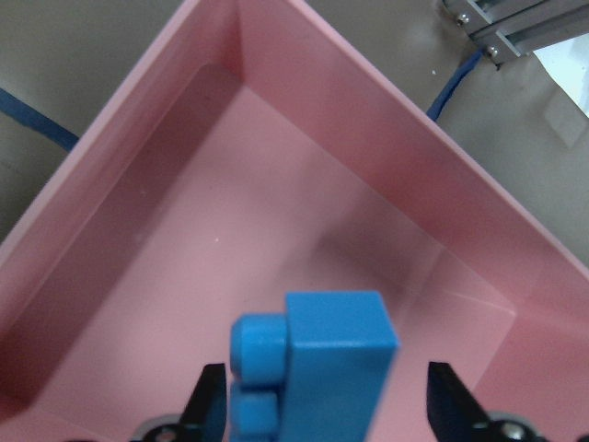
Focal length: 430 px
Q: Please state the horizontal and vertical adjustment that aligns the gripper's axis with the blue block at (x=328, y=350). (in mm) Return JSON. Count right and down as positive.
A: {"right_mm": -1, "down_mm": -14}
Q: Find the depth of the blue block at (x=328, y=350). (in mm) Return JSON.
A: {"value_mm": 149}
